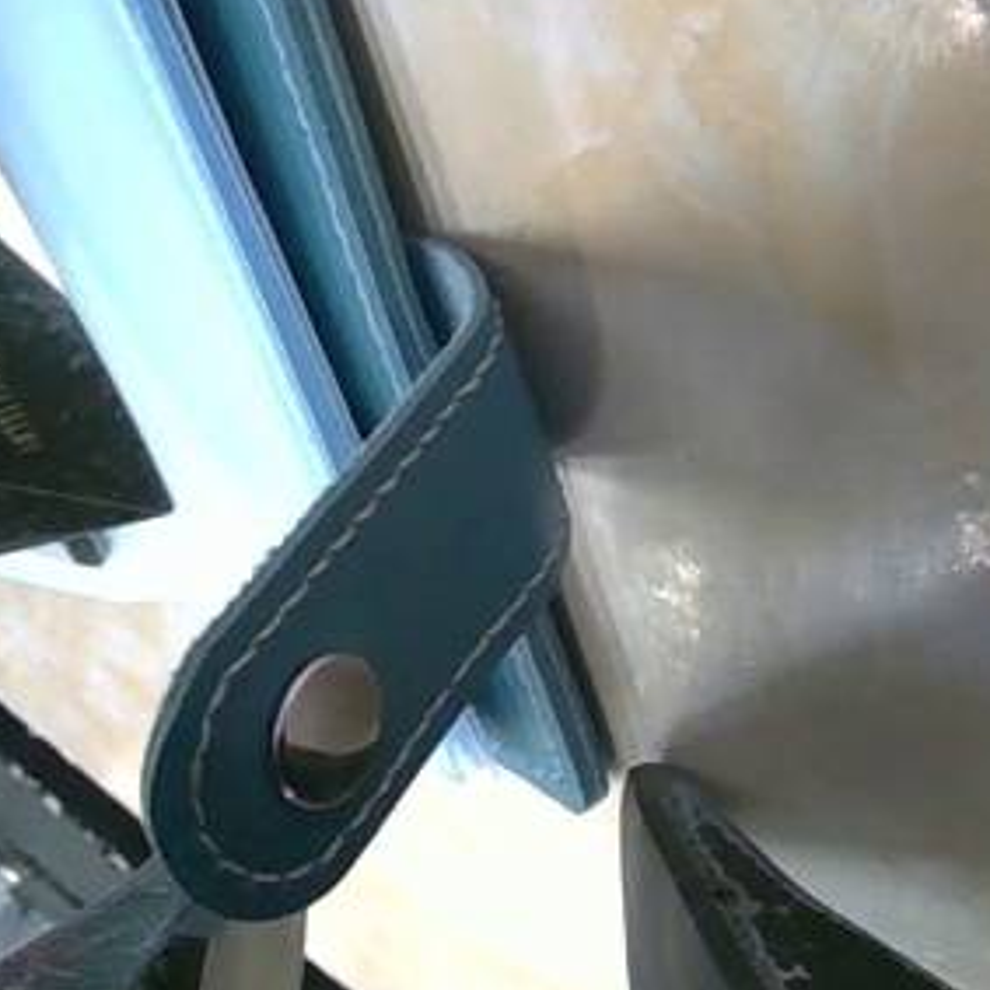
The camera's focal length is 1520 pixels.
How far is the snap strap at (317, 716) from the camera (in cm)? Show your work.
Physical span: about 4.6 cm
Opposite edges: (210, 911), (517, 357)
Apparent span = sqrt((517 - 210)^2 + (911 - 357)^2) = 633 px
Depth = focal length * physical span / apparent span = 1520 * 4.6 / 633 = 11.0 cm
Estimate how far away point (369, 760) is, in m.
0.105
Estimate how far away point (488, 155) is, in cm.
11.0
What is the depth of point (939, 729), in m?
0.112
